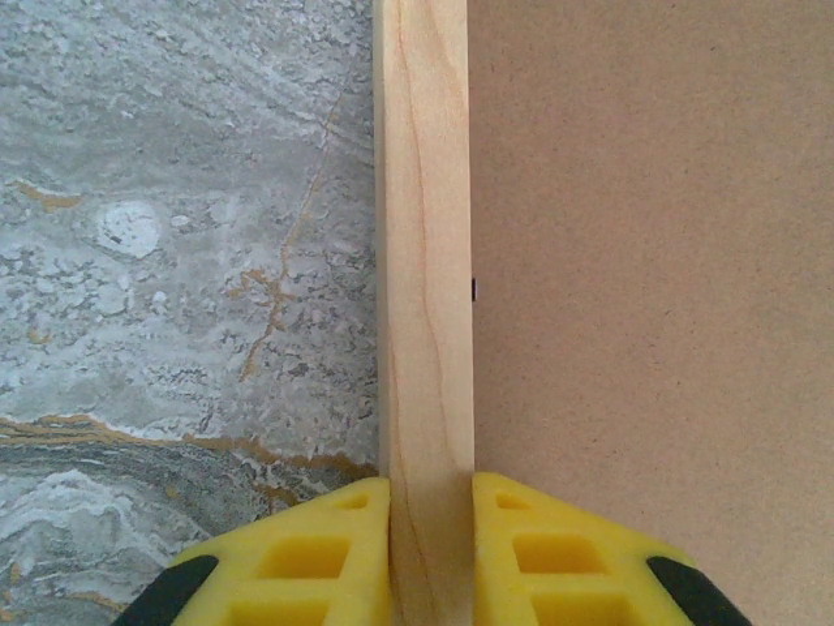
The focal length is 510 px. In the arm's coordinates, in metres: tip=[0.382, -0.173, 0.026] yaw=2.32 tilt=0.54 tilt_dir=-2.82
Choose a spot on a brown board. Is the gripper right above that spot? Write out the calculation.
Brown board: pixel (653, 137)
Spot straight below the gripper: (430, 506)
Error right in the image ≈ 0.053 m
Error up in the image ≈ 0.075 m
Image right, in the arm's axes = (cos(yaw), sin(yaw)) = (cos(2.32), sin(2.32)) = (-0.681, 0.732)
Image up, in the arm's axes = (-sin(yaw), cos(yaw)) = (-0.732, -0.681)
Move = error right × image right + error up × image up = 0.053 × (-0.681, 0.732) + 0.075 × (-0.732, -0.681) = (-0.091, -0.012) m
Target = tip + move = (0.382, -0.173) + (-0.091, -0.012) = (0.291, -0.185) m
Distance to move = √((-0.091)² + (-0.012)²) = 0.092 m
Lined up (within 0.02 m)? 0.092 ≥ 0.02, so no
